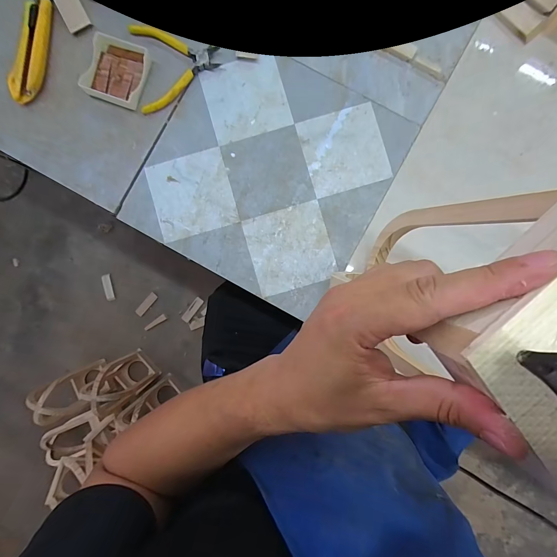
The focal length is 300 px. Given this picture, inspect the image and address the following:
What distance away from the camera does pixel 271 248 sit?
39.2 cm

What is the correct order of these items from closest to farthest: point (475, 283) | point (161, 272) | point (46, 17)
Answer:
point (475, 283) → point (46, 17) → point (161, 272)

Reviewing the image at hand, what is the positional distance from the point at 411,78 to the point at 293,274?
0.997ft

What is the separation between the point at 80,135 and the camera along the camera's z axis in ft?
1.289

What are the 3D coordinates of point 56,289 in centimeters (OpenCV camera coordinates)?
(-78.9, 4.1, 106.3)

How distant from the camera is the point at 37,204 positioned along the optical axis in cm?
108.0

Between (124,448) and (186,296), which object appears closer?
(124,448)

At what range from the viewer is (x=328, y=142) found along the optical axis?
0.397 meters

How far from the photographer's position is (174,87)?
0.391 metres

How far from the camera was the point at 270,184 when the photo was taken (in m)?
0.394

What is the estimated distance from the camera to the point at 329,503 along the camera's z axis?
223 mm

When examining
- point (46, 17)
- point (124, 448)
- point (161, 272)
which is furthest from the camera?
point (161, 272)

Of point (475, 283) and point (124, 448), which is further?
point (124, 448)

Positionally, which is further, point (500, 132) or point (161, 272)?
point (161, 272)

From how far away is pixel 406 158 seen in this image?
0.394m

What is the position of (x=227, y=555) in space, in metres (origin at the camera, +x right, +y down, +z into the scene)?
(-0.050, 0.272, 0.293)

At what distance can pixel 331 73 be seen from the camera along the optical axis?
1.303ft

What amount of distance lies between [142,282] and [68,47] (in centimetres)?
81.9

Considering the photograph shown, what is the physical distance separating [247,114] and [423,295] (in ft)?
1.182

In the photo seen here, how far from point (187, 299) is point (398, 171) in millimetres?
878

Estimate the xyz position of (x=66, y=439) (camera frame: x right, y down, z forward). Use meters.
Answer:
(-0.736, 0.558, 1.038)

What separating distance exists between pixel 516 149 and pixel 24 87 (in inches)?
25.12

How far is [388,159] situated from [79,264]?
108.2 centimetres
